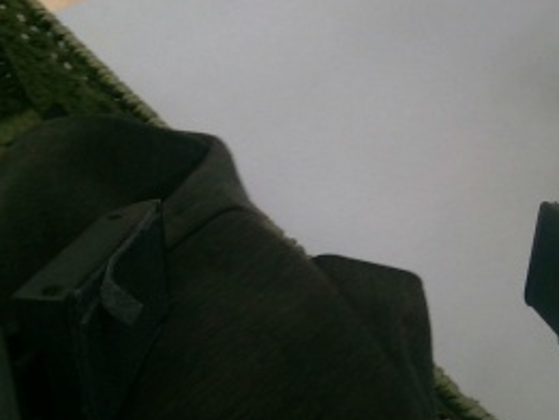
the dark cloth near [275, 371] camera range ... 10 cm
larger camera distance pixel [542, 52] or pixel [380, 208] ... pixel [542, 52]
camera range gap pixel [408, 189] over pixel [63, 69] ... 11 cm
farthest of pixel [273, 339] and pixel [309, 108] ... pixel [309, 108]
pixel [232, 101] depth value ... 37 cm
